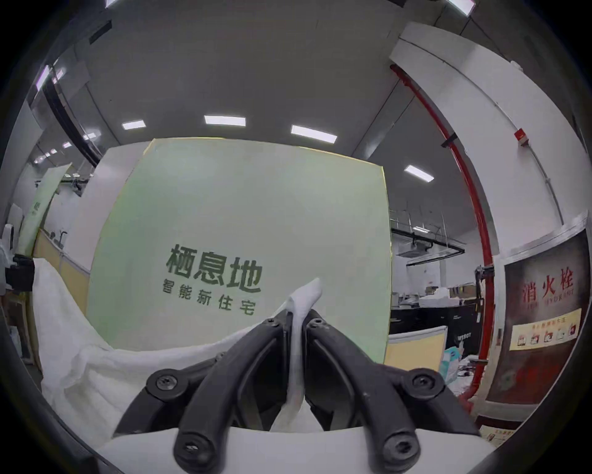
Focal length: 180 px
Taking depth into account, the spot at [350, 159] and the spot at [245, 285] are 25 inches apart.
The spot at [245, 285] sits 18 inches from the camera.
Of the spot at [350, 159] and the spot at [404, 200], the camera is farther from the spot at [404, 200].
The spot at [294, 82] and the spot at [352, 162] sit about 136 inches from each other.
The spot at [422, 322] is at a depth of 89 inches.
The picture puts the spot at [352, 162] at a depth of 26 inches.
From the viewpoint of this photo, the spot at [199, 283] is 18 inches away.
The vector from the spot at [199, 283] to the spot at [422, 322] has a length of 131 inches.
